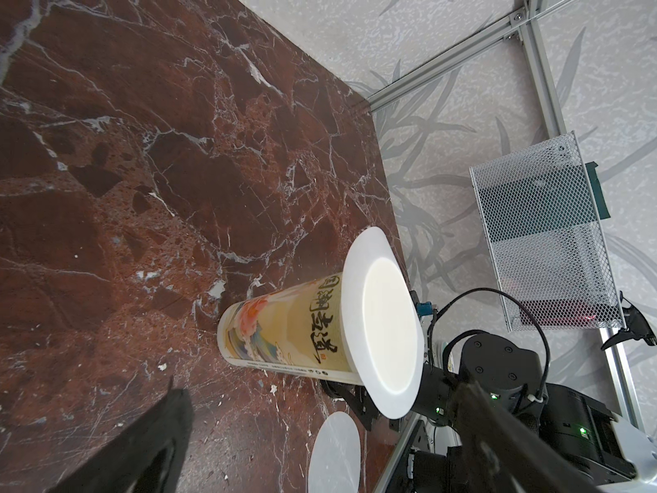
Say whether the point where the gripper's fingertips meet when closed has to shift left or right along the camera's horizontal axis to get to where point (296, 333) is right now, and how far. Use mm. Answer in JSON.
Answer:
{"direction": "left", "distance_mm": 21}

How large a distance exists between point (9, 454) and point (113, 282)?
4.00 inches

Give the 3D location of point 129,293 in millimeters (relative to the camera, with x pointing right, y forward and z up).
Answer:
(-157, 214, -35)

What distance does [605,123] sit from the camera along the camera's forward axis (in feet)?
1.888

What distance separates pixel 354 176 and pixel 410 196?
0.271m

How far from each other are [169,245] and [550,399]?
41.8 centimetres

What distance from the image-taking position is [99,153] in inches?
8.48

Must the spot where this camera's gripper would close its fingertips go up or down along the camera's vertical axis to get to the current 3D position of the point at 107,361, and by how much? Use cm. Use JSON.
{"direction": "down", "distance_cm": 2.7}

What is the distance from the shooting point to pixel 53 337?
0.574 ft

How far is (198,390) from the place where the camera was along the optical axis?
0.243 metres

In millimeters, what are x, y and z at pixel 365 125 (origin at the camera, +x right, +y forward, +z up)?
(94, 709, 290)

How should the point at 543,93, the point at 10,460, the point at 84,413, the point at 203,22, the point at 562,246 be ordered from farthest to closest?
the point at 543,93, the point at 562,246, the point at 203,22, the point at 84,413, the point at 10,460

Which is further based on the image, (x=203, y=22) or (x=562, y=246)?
(x=562, y=246)

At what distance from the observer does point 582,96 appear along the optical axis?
1.936 ft

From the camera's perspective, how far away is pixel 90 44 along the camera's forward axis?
0.737 feet

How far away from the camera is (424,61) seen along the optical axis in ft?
2.323

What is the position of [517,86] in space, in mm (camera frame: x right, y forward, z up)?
(433, 644, 345)

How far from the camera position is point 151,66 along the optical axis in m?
0.266

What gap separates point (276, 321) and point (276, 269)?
0.143 meters

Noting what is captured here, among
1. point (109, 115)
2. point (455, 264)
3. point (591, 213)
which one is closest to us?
point (109, 115)

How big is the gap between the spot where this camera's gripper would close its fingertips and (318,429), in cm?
31.2

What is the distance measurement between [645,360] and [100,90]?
37.34 inches

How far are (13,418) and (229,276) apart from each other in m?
0.168

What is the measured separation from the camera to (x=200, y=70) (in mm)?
313

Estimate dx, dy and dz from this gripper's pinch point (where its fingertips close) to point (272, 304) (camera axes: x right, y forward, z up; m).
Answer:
(-0.045, 0.134, 0.005)

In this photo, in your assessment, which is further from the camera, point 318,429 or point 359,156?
point 359,156

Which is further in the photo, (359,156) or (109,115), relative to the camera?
(359,156)
